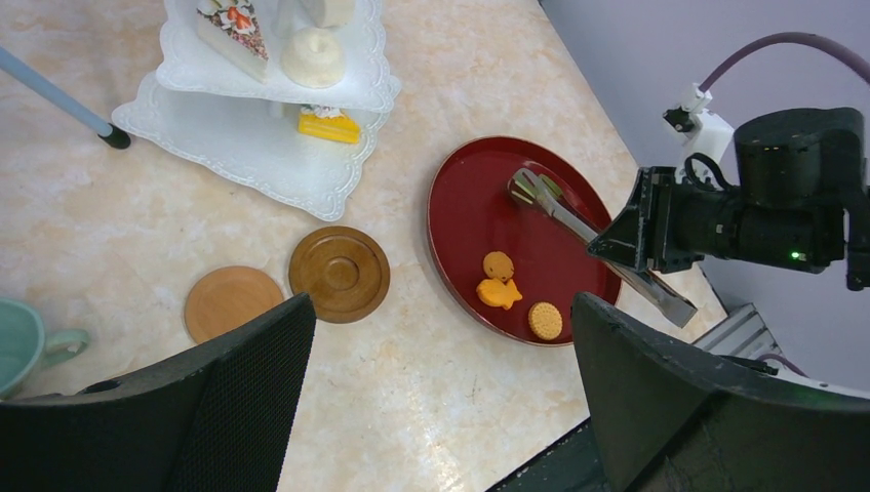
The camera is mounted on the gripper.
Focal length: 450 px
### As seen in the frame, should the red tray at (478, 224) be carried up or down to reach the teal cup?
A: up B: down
B

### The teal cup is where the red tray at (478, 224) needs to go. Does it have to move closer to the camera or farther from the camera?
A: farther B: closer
B

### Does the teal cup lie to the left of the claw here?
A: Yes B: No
A

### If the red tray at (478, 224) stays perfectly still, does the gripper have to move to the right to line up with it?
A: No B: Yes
B

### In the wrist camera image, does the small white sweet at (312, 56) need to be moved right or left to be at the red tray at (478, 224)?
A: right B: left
A

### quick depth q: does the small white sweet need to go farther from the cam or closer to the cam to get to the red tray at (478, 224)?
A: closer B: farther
B

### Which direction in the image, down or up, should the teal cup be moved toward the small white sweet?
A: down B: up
B

